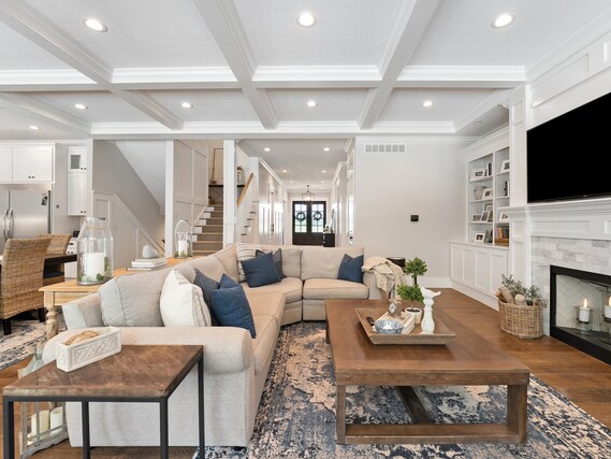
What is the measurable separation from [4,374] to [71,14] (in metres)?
2.92

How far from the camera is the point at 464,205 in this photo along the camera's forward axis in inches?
220

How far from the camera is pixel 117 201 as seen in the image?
6.47 m

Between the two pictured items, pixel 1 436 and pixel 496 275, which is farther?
pixel 496 275

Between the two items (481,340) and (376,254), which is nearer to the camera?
(481,340)

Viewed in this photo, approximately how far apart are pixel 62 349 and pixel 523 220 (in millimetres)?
4200

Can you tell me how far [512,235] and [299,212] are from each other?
11470 mm

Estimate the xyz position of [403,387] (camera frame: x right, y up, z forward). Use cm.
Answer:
(66, -106, 210)

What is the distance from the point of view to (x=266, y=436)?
172 cm

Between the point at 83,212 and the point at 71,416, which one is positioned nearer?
the point at 71,416

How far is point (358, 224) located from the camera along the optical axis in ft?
18.8

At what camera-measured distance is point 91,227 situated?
2.20m

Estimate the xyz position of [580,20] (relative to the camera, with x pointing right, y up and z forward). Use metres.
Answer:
(2.37, 1.79, 2.65)

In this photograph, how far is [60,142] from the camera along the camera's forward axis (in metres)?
6.18

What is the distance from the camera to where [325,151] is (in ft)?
23.5

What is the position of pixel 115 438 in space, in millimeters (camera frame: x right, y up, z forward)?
(-953, -1046, 1588)

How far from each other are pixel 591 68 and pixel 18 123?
754 cm

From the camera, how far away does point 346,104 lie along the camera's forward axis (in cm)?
442

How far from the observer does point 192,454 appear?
160cm

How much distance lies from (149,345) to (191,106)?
13.4 ft

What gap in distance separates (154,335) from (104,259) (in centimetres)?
100

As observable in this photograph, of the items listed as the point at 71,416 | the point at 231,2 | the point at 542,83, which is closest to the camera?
the point at 71,416

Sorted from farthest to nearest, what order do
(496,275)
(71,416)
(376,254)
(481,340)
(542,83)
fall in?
(376,254), (496,275), (542,83), (481,340), (71,416)
